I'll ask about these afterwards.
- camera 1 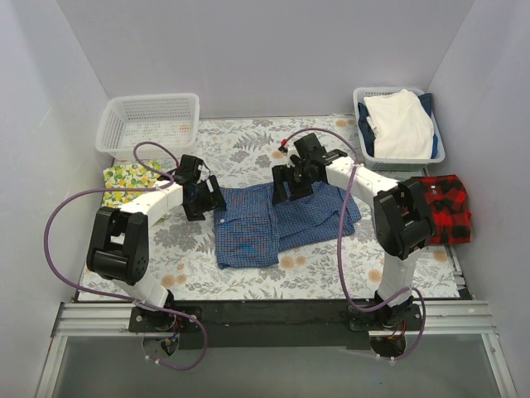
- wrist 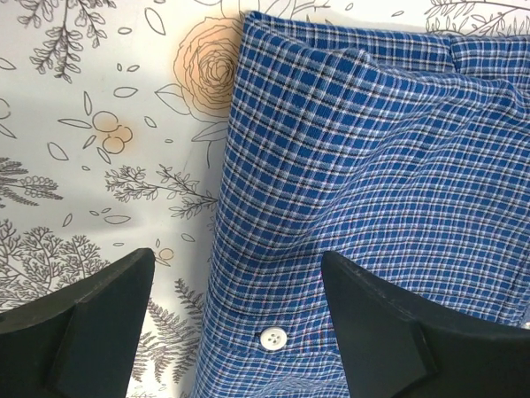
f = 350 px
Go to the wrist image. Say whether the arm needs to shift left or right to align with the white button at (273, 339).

right

